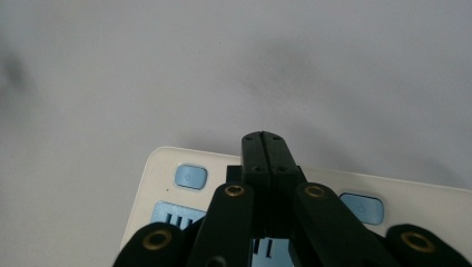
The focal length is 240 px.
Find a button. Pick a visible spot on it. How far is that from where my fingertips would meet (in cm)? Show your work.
Where the fingertips would meet: at (254, 147), depth ≈ 11.2 cm
Button: at (190, 175), depth ≈ 13.2 cm
Forward = object depth - fingertip depth = 13.2 - 11.2 = 2.0 cm
Right of the fingertips ≈ -3.3 cm
Down from the fingertips ≈ 1.6 cm
Total distance = sqrt(forward^2 + right^2 + down^2) = sqrt(2.0^2 + (-3.3)^2 + 1.6^2) = 4.2 cm
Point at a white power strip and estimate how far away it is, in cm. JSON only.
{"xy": [433, 207], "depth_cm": 9.8}
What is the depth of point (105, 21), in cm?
25.2
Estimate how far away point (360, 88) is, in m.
0.15
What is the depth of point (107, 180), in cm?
18.4
